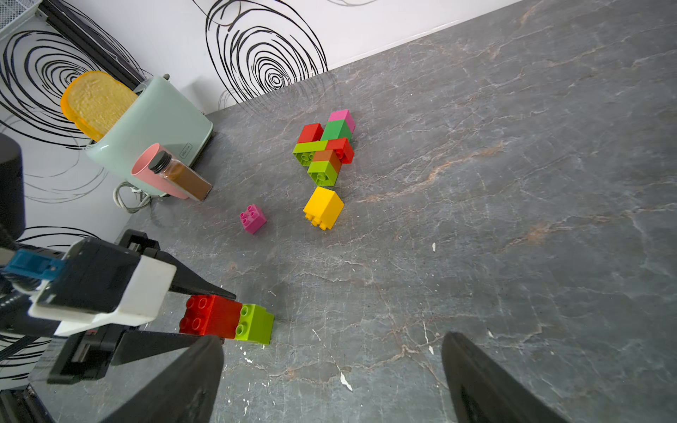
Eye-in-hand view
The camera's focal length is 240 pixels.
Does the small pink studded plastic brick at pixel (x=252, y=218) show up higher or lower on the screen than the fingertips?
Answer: higher
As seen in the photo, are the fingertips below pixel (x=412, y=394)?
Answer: no
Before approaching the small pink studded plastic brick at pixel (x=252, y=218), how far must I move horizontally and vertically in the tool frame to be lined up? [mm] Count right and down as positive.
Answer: (-127, 88)
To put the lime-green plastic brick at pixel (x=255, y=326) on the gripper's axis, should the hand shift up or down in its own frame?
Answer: down
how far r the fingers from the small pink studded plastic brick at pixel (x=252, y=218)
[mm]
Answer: 306
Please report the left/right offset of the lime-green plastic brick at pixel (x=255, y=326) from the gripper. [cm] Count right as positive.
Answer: -8.0
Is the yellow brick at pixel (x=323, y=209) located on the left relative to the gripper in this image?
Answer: yes
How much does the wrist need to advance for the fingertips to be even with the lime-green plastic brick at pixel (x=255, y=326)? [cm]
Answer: 10.5
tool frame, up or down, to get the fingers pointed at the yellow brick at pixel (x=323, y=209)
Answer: down
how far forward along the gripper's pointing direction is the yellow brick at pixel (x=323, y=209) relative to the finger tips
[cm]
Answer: 20.5
